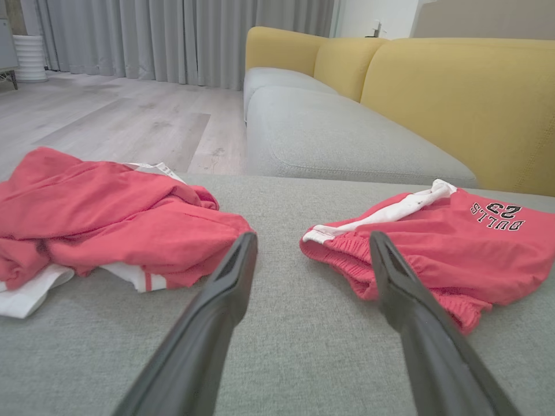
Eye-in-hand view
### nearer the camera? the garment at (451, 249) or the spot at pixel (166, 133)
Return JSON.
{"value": "garment at (451, 249)"}

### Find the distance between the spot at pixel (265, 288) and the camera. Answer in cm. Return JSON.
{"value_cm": 21.6}

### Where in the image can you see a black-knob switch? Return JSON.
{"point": null}

